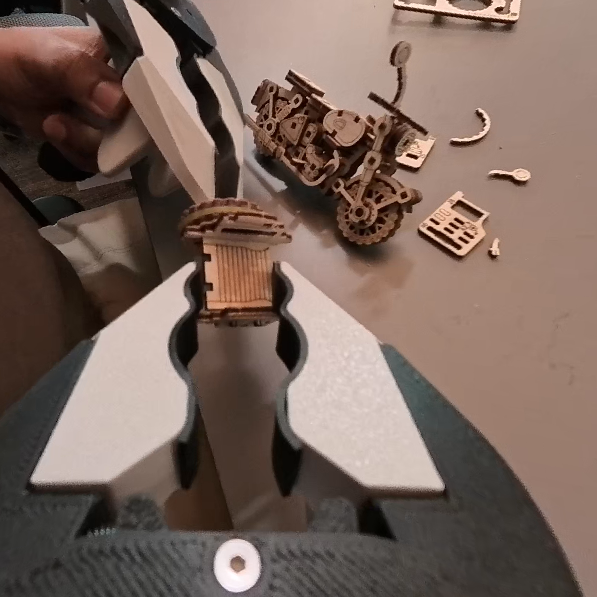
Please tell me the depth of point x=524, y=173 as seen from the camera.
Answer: 24.7 centimeters
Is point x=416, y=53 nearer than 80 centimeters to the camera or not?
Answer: yes
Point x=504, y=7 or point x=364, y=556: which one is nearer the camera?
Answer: point x=364, y=556
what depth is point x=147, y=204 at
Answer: 23.6 centimeters
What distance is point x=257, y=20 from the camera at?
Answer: 33.0 centimeters
